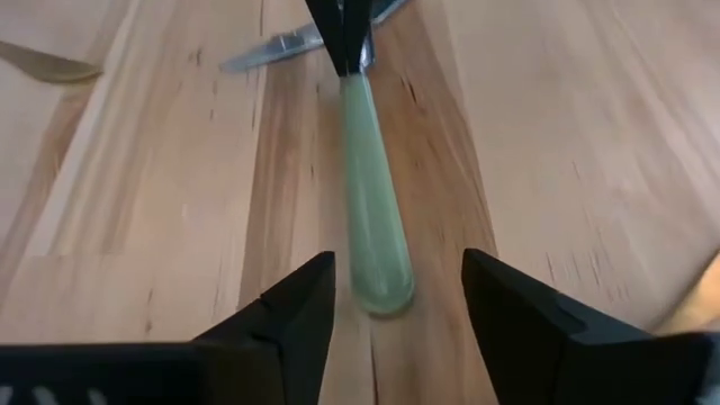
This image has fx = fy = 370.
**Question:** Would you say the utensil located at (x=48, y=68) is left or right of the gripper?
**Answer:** Pretty sure it's left.

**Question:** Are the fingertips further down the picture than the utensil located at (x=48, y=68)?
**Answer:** Yes.

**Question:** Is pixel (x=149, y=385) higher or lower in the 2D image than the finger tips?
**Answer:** Pixel (x=149, y=385) is lower in the 2D image.

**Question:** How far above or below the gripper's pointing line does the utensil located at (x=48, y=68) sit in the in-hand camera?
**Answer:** 55 millimeters up in the tool frame.

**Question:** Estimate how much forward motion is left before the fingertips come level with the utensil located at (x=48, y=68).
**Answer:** Looks like 109 millimeters.

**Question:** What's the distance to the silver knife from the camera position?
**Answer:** Roughly 182 millimeters.

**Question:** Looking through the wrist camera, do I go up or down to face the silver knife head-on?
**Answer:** Move the hand up.

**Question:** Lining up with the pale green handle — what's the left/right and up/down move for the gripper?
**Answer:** About 6 millimeters to the left and 8 millimeters down.

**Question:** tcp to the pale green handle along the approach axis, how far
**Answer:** I'd say 10 millimeters.

